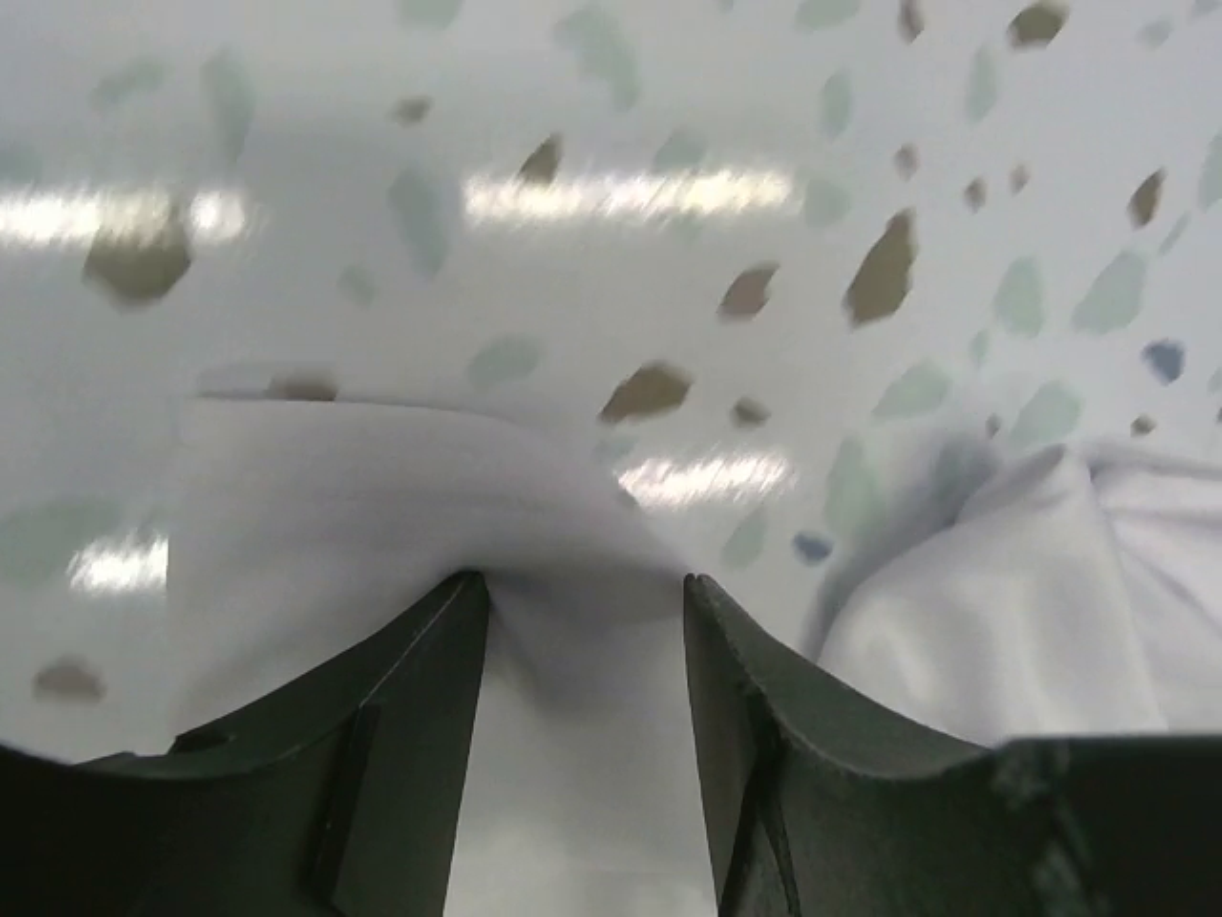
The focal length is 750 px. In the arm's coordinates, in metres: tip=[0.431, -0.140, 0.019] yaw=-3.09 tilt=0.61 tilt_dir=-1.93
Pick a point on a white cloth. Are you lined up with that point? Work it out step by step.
White cloth: at (1012, 635)
Where the gripper would land if lowered vertically: (581, 585)
Offset right in the image ≈ 0.116 m
Offset up in the image ≈ -0.030 m
Image right, in the arm's axes = (cos(yaw), sin(yaw)) = (cos(-3.09), sin(-3.09)) = (-0.999, -0.052)
Image up, in the arm's axes = (-sin(yaw), cos(yaw)) = (0.052, -0.999)
Move = offset right × image right + offset up × image up = 0.116 × (-0.999, -0.052) + (-0.030) × (0.052, -0.999) = (-0.117, 0.024) m
Goal = tip + move = (0.431, -0.140) + (-0.117, 0.024) = (0.314, -0.116) m
Length of the move = √((-0.117)² + 0.024²) = 0.119 m
Lined up (within 0.02 m)? 0.119 ≥ 0.02, so no
